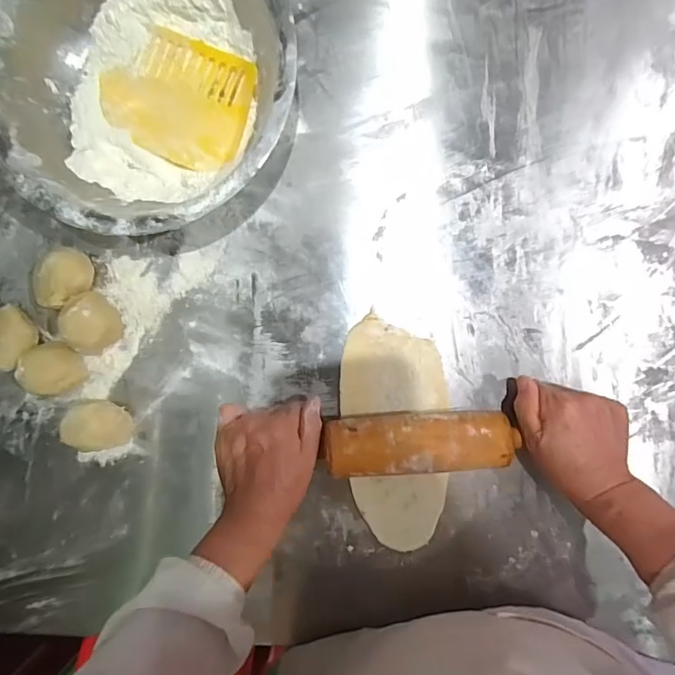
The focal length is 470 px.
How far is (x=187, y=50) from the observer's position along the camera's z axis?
1.522 ft

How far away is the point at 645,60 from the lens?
465 millimetres

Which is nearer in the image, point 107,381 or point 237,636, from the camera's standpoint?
point 237,636

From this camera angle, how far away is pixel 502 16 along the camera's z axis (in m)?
0.458

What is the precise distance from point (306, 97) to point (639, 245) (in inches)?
14.23

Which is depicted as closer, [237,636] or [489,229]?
[237,636]

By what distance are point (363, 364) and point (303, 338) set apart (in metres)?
0.067

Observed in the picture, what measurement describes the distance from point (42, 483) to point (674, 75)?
0.763 meters

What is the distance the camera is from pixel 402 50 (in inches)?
18.20

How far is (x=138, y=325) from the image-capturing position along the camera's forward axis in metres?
0.486

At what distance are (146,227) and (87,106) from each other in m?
0.180

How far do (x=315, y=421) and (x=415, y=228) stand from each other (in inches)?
8.46

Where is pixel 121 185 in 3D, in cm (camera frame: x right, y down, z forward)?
(-21.3, -15.0, 46.5)

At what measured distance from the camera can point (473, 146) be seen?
1.525 ft

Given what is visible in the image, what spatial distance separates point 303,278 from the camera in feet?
1.562

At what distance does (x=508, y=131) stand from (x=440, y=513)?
38.8 cm

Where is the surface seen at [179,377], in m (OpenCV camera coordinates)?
(-0.162, 0.041, 0.483)

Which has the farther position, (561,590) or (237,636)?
(561,590)

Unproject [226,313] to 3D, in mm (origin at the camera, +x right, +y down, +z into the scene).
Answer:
(-113, -24, 479)

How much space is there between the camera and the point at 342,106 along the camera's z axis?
469 mm

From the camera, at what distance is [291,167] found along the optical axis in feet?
1.551
